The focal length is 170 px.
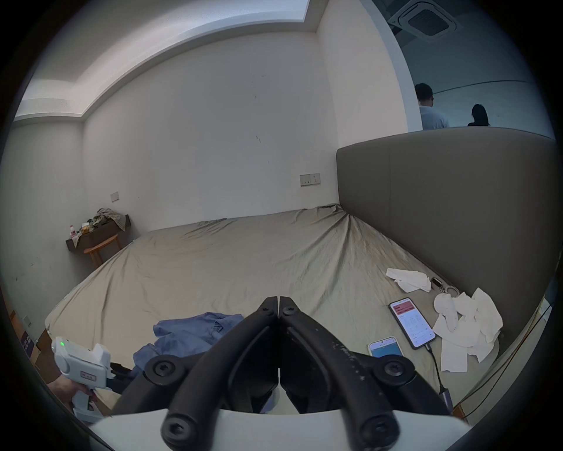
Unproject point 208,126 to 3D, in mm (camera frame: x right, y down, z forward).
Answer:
(-629, -853, 1184)

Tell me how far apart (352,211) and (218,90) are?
1.522m

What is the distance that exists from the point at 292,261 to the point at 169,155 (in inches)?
57.30

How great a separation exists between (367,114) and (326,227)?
74.5cm

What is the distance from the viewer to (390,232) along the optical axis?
0.701m

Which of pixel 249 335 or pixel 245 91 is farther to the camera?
pixel 245 91

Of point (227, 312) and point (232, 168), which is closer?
point (227, 312)

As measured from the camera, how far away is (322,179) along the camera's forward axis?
1.375m

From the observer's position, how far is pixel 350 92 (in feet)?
2.773

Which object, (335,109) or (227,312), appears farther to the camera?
(335,109)

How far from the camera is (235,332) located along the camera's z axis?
0.219ft

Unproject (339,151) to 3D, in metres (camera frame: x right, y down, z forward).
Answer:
(0.455, -0.583, 1.185)

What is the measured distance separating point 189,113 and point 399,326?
188.0 centimetres

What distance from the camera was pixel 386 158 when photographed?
62.6 cm

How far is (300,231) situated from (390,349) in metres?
0.768

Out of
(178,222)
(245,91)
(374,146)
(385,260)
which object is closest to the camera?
(385,260)

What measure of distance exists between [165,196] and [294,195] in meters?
1.231

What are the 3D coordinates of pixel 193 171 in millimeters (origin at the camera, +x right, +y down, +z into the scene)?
(-781, -482, 1299)

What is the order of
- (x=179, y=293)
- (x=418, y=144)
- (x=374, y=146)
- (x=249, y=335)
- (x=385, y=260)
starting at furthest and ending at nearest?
(x=374, y=146)
(x=385, y=260)
(x=179, y=293)
(x=418, y=144)
(x=249, y=335)

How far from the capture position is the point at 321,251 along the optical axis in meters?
0.727

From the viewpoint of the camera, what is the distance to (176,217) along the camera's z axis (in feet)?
4.667

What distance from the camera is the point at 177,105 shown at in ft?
3.550

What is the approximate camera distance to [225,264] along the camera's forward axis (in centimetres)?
71.2
